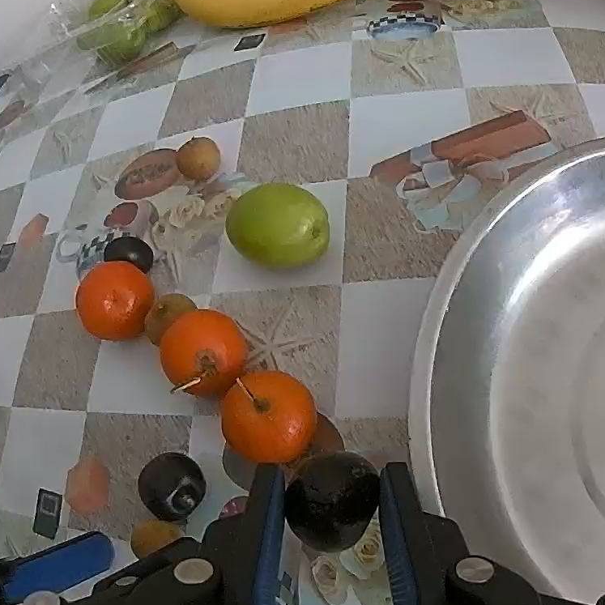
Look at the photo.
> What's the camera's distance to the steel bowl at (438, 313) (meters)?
0.170 m
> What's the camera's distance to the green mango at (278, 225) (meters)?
0.204 m
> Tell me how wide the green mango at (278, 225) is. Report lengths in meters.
0.047 m
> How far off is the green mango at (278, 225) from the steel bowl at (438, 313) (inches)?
3.1 in
